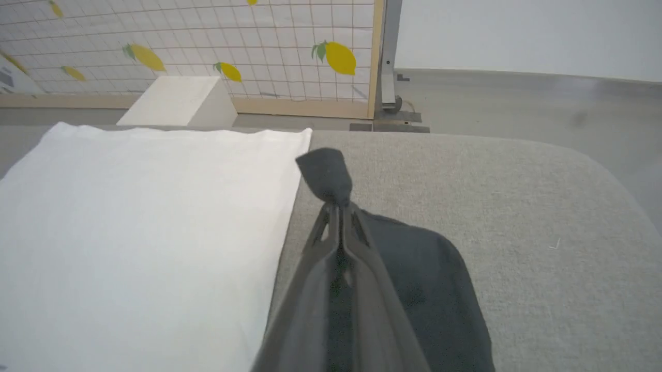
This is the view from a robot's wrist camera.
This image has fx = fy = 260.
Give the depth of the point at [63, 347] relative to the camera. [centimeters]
about 16.5 centimeters
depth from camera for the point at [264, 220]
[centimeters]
about 21.8 centimeters
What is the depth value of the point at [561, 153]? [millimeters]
about 272 millimeters
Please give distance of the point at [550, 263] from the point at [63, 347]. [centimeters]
about 36.1 centimeters
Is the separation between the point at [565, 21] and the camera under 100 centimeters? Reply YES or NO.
YES
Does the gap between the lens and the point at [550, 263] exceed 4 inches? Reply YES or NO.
YES
